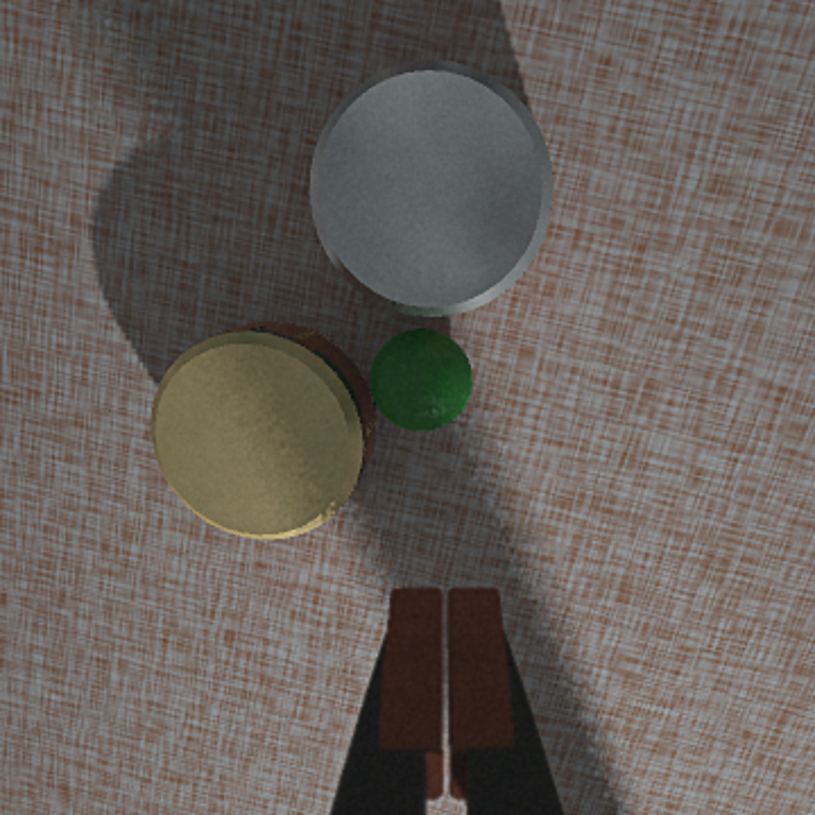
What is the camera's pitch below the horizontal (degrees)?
73
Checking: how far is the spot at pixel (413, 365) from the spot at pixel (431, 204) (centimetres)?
6
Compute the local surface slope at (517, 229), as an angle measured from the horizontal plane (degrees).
0
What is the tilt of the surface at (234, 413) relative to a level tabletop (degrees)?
0
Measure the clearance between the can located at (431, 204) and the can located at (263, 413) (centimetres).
3
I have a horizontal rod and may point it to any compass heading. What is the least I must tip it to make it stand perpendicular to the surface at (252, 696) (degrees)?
90
